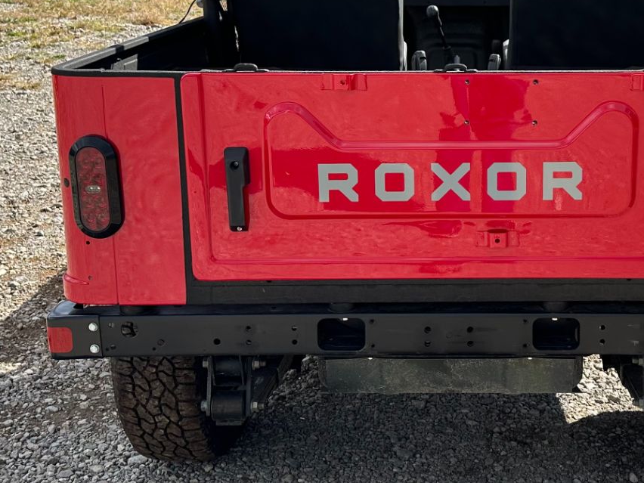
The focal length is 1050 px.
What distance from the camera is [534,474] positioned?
3.33m

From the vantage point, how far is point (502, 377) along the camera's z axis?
285 centimetres

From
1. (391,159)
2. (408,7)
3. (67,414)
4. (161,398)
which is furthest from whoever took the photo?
(408,7)

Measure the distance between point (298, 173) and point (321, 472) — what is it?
45.5 inches

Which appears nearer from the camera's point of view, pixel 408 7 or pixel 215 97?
pixel 215 97

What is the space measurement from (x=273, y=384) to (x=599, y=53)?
161 centimetres

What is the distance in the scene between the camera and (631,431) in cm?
354

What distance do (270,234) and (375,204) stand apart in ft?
0.94

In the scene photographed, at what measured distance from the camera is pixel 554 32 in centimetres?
361

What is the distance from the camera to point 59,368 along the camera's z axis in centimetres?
432

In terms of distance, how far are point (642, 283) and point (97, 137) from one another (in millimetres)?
1452

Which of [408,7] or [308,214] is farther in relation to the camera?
[408,7]

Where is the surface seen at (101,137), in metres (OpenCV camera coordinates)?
(-0.55, -0.27, 2.75)

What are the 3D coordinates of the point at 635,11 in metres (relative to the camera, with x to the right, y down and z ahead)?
(1.10, -0.81, 3.54)

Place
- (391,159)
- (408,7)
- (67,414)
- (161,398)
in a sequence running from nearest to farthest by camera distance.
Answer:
1. (391,159)
2. (161,398)
3. (67,414)
4. (408,7)

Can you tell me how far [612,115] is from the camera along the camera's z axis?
2.57 m

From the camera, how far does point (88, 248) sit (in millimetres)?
2845

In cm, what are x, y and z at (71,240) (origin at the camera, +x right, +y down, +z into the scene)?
(-64, -1, 286)

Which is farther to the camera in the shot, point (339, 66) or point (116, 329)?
point (339, 66)

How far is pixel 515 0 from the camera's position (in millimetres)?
3555

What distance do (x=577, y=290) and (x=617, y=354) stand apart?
0.69ft

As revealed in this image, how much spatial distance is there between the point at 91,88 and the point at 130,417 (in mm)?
1069

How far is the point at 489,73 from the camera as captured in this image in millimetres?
2573
